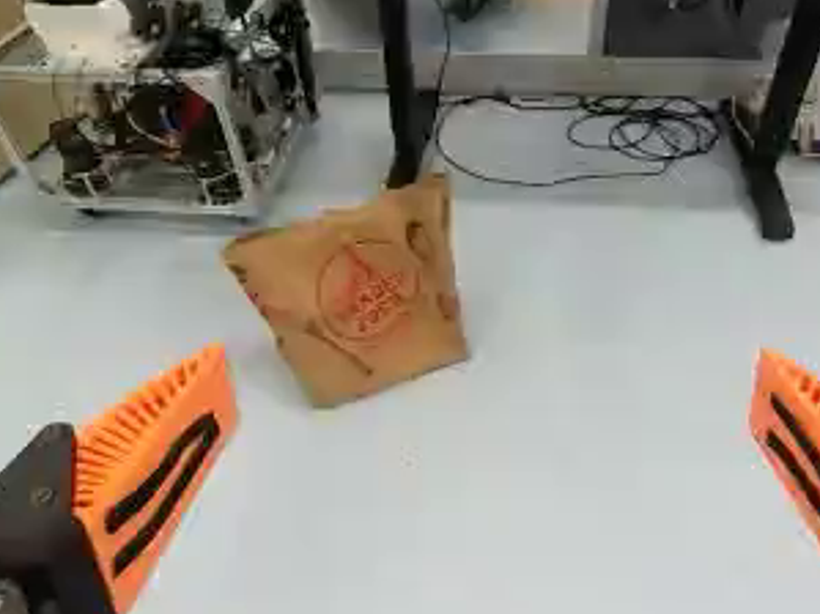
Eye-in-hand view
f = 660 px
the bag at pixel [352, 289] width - 11.9 inches
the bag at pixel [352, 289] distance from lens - 42.8 inches
